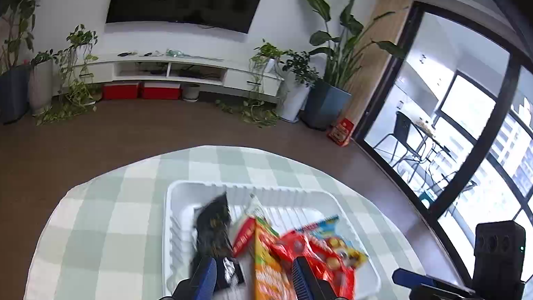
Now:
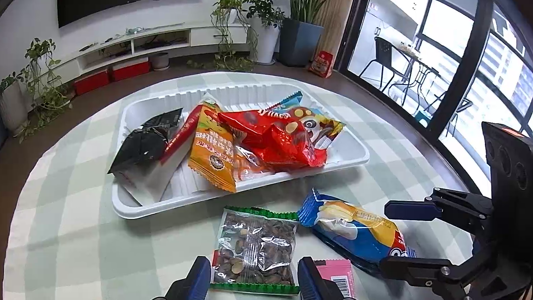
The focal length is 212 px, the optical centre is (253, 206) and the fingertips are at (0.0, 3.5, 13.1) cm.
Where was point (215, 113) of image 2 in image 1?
[267, 236]
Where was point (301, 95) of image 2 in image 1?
[337, 219]
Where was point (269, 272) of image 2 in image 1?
out of view
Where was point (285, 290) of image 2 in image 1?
out of view
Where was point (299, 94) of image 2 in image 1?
[336, 218]
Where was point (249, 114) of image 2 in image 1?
[296, 242]
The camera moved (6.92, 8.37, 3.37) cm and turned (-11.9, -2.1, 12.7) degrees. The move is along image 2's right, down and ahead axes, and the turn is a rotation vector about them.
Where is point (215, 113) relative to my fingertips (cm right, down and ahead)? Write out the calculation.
In image 1: (267, 236)
Lens distortion: too large to triangulate
Depth by eye ~ 21.5 cm
Right of the camera ~ -4.2 cm
Down from the camera ~ -10.3 cm
Offset = (right, down, depth) - fingertips = (-4.2, -10.3, 21.5) - (0.0, 3.5, 13.1) = (-4.2, -13.8, 8.4) cm
Between the fingers? no
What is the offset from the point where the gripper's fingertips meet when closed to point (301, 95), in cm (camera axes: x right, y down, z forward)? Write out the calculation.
In image 1: (337, 219)
Lens distortion: too large to triangulate
Depth by eye ~ 26.4 cm
Right of the camera ~ 6.7 cm
Down from the camera ~ -15.6 cm
Offset = (right, down, depth) - fingertips = (6.7, -15.6, 26.4) - (0.0, 3.5, 13.1) = (6.7, -19.1, 13.3) cm
Between the fingers? no
